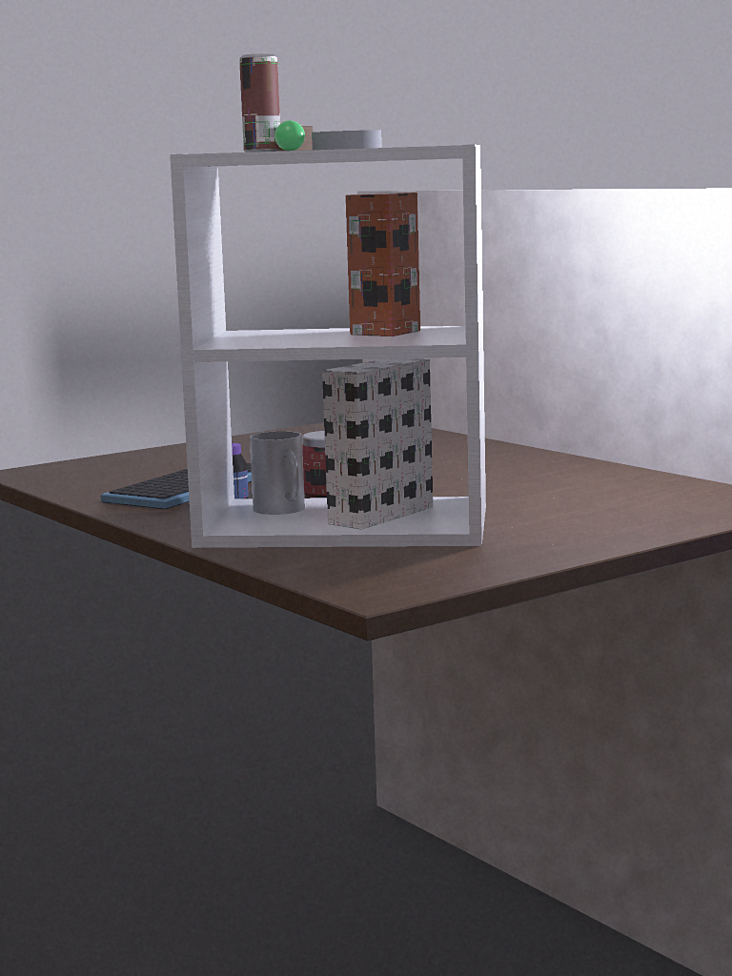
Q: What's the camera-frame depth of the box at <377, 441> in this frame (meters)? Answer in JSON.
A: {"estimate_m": 2.2}
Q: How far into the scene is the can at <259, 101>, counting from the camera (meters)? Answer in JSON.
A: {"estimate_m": 2.2}
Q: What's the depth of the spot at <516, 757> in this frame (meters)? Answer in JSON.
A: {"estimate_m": 3.0}
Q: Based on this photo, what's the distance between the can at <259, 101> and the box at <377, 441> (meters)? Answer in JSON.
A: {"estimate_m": 0.5}
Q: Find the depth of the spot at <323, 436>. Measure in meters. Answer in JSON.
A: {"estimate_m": 2.4}
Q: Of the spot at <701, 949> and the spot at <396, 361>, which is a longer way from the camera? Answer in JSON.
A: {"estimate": "spot at <701, 949>"}
